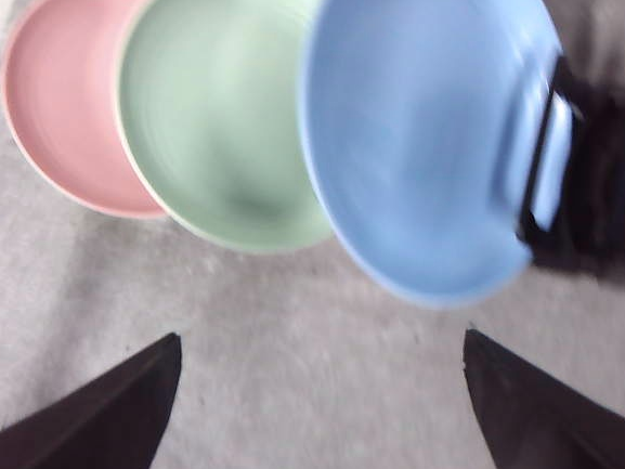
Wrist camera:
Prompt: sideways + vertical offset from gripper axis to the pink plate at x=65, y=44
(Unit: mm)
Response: 207 mm left, 68 mm up

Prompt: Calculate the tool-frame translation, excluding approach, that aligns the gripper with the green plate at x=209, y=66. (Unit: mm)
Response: 79 mm left, 55 mm up

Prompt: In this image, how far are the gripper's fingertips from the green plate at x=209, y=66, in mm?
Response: 278 mm

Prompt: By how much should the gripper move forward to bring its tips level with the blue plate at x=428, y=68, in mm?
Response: 190 mm

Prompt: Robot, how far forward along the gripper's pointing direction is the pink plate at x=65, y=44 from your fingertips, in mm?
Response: 323 mm

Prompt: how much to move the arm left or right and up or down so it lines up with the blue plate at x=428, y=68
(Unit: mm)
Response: 61 mm right, 57 mm up

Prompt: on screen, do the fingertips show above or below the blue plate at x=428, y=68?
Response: below

